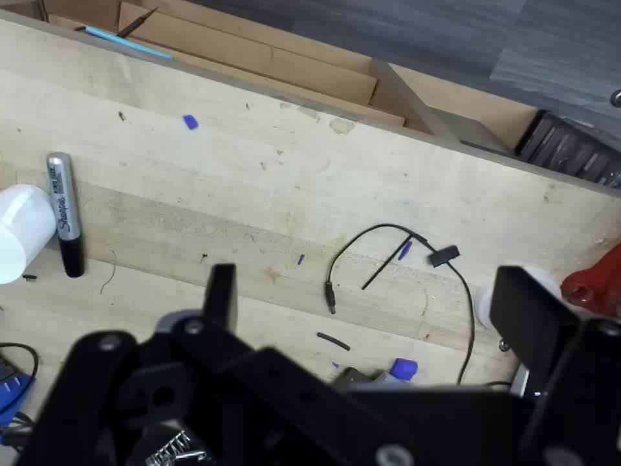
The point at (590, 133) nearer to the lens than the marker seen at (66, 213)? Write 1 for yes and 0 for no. 0
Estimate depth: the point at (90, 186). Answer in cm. It's roughly 47.4 cm from the lens.
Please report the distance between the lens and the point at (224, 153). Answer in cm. 46.2 cm or so.
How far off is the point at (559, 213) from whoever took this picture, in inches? Its depth is about 19.9 in.
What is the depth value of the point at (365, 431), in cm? Maybe 7.5 cm.
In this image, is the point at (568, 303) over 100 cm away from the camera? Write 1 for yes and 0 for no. 0
